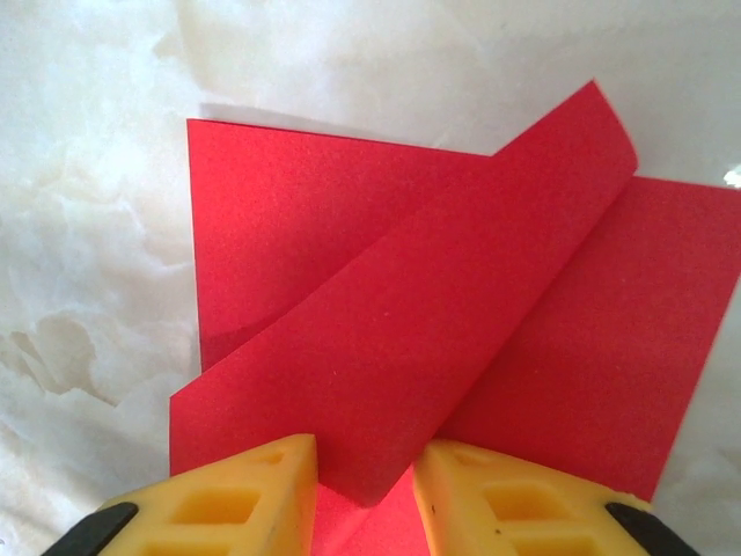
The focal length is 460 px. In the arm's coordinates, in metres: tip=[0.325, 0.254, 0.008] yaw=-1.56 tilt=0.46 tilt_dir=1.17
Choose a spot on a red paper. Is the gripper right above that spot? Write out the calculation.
Red paper: at (368, 364)
Where the gripper would land: (374, 454)
Error right in the image ≈ 0.001 m
Error up in the image ≈ 0.023 m
Image right, in the arm's axes = (cos(yaw), sin(yaw)) = (cos(-1.56), sin(-1.56)) = (0.011, -1.000)
Image up, in the arm's axes = (-sin(yaw), cos(yaw)) = (1.000, 0.011)
Move = error right · image right + error up · image up = 0.001 · (0.011, -1.000) + 0.023 · (1.000, 0.011) = (0.023, -0.001) m
New position = tip + move = (0.325, 0.254) + (0.023, -0.001) = (0.348, 0.253) m
Length of the move = √(0.023² + (-0.001)²) = 0.023 m
Lined up (within 0.02 m)? 0.023 ≥ 0.02, so no
